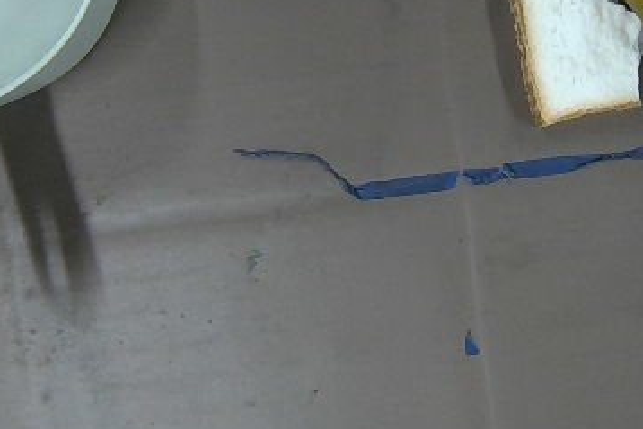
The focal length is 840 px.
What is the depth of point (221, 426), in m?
0.48
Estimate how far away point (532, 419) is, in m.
0.48
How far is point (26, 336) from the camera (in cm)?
46.8
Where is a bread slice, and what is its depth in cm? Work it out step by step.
Pixel: (579, 40)
Opposite edges: (516, 29), (625, 7)
Size in pixels = √((625 − 516)² + (29 − 7)²) = 111 px
Actual size ≈ 6.1 cm
Distance = focal length × actual size ÷ size in pixels = 840 × 6.1 ÷ 111 = 46.2 cm
